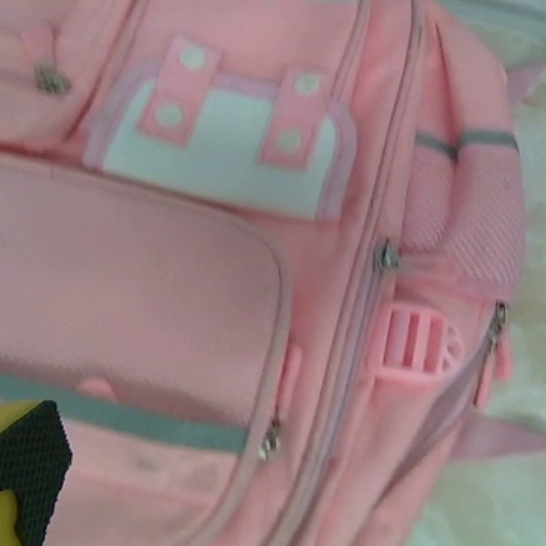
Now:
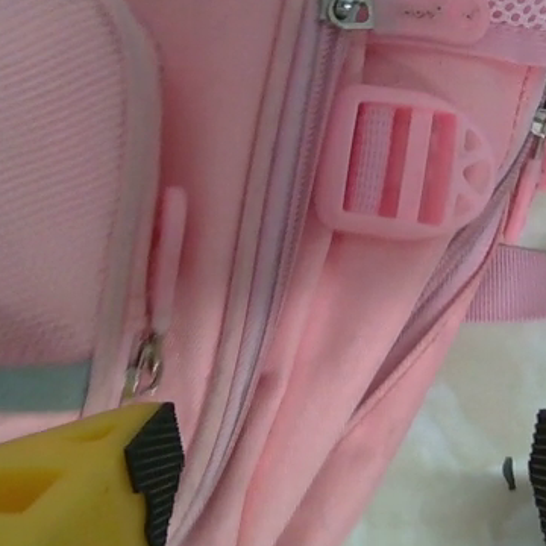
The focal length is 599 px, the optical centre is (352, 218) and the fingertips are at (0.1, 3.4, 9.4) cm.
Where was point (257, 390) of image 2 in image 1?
[328, 468]
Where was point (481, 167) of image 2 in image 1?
[457, 347]
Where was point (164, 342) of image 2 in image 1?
[282, 427]
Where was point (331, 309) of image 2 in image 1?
[372, 424]
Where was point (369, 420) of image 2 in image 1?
[391, 508]
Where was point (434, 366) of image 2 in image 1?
[430, 486]
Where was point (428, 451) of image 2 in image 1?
out of view
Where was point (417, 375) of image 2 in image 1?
[421, 483]
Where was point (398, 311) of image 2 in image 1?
[410, 427]
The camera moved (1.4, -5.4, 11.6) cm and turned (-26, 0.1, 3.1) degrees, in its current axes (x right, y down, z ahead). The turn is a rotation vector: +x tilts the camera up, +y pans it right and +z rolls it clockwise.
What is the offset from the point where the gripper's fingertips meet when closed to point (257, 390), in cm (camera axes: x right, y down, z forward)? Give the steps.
Match in image 1: (328, 468)
Lens distortion: small
With the camera's turn undone = (328, 468) rotated by (26, -0.1, -3.1) degrees = (334, 184)
Parallax in y = 184 - 390 = -206 px
Pixels from centre = 184 - 218 = -34 px
Depth = (focal length · move down - pixels from centre · move ahead) / parallax = (599 · (-5.4) - (-34) · 11.6) / (-206) = (-3234.6 - (-394.4)) / (-206) = -2840.2 / (-206) = 13.8 cm
Right of the camera = (x - centre x) · depth / focal length = (257 - 352) · 13.8 / 599 = -2.2 cm
Down from the camera = (y - centre y) · depth / focal length = (390 - 218) · 13.8 / 599 = 4.0 cm
Offset = (right, down, depth) - fingertips = (-2.2, 4.0, 13.8) - (0.1, 3.4, 9.4) = (-2.3, 0.6, 4.4) cm
Would the fingertips close on that exact spot? no
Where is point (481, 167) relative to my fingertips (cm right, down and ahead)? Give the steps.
Match in image 1: (457, 347)
Lens distortion: small
With the camera's turn undone = (457, 347) rotated by (26, -0.1, -3.1) degrees = (456, 64)
Parallax in y = 64 - 167 = -103 px
Pixels from centre = 64 - 218 = -154 px
Depth = (focal length · move down - pixels from centre · move ahead) / parallax = (599 · (-5.4) - (-154) · 11.6) / (-103) = (-3234.6 - (-1786.4)) / (-103) = -1448.2 / (-103) = 14.1 cm
Right of the camera = (x - centre x) · depth / focal length = (481 - 352) · 14.1 / 599 = 3.0 cm
Down from the camera = (y - centre y) · depth / focal length = (167 - 218) · 14.1 / 599 = -1.2 cm
Offset = (right, down, depth) - fingertips = (3.0, -1.2, 14.1) - (0.1, 3.4, 9.4) = (2.9, -4.6, 4.7) cm
Would the fingertips close on that exact spot? no
